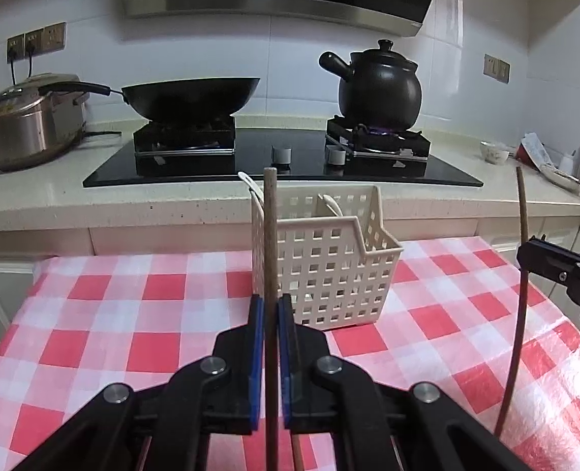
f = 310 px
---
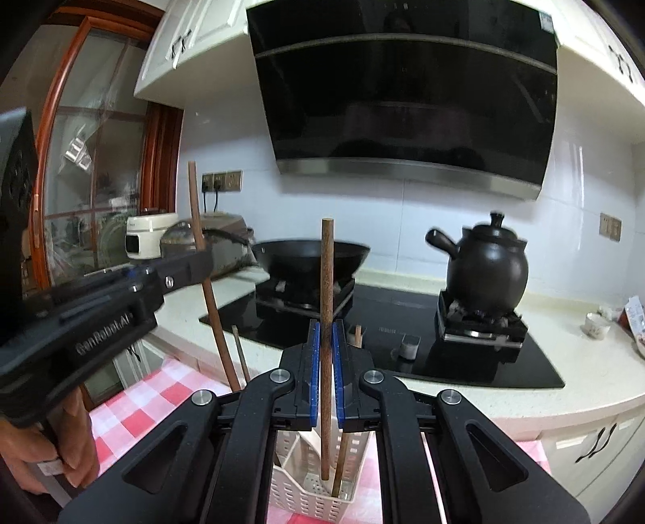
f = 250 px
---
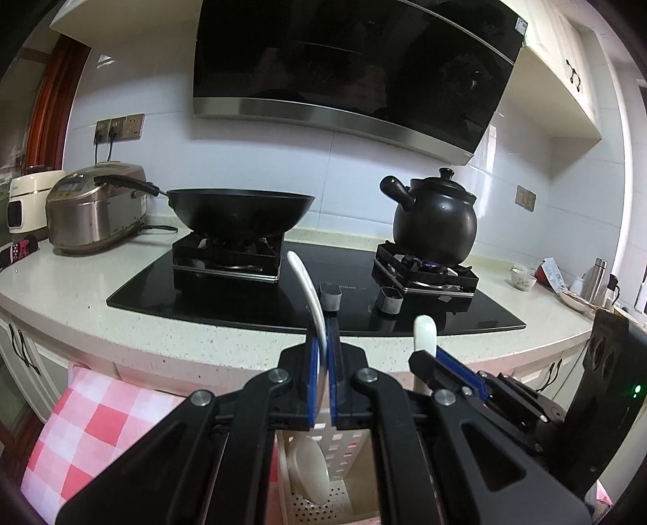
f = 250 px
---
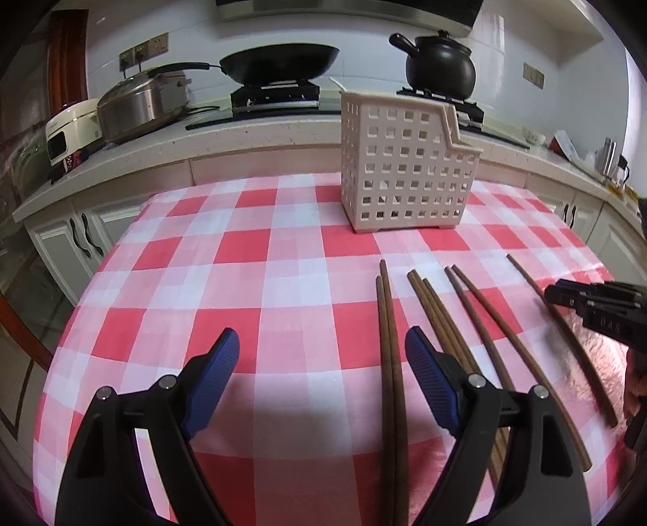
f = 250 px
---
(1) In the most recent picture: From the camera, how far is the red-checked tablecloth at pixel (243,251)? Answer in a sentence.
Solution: From the lens, the red-checked tablecloth at pixel (243,251) is about 0.248 meters away.
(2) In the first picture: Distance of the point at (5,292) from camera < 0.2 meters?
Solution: Nope
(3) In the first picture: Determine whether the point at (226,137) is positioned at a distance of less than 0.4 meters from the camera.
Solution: Nope
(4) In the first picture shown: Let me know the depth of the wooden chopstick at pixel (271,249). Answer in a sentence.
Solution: The distance from the camera to the wooden chopstick at pixel (271,249) is 0.116 meters.
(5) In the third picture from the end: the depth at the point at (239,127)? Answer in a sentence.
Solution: From where the picture was taken, the point at (239,127) is about 0.956 meters away.
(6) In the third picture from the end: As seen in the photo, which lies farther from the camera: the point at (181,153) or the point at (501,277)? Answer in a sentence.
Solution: Of the point at (181,153) and the point at (501,277), the more remote from the camera is the point at (181,153).
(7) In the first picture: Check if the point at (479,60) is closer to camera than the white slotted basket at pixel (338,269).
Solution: Nope
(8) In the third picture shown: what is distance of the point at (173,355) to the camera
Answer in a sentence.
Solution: The image puts the point at (173,355) at a depth of 0.228 meters.
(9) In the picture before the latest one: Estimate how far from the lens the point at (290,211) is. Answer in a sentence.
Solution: The range from the camera to the point at (290,211) is 0.429 meters.
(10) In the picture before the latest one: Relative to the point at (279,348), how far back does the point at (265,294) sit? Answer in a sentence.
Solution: The offset in depth of the point at (265,294) relative to the point at (279,348) is 0.112 meters.
